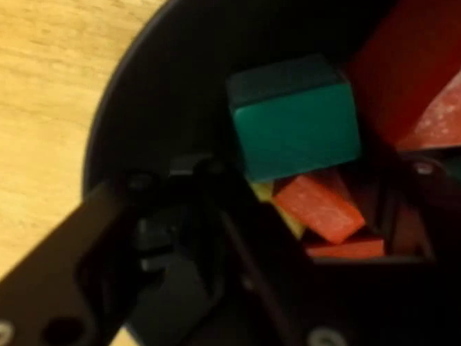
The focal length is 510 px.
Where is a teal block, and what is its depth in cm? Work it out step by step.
Position in the image: (296, 122)
Endpoints: (235, 131), (355, 102)
Size in pixels = √((355 - 235)² + (131 - 102)²) = 123 px
Real size ≈ 3.4 cm
Distance = focal length × real size / size in pixels = 510 × 3.4 / 123 = 14.1 cm
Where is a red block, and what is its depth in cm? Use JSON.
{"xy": [445, 68], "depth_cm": 13.5}
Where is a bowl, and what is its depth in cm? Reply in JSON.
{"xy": [272, 12], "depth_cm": 16.6}
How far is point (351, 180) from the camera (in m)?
0.158
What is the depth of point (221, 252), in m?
0.102
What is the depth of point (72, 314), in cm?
8.1
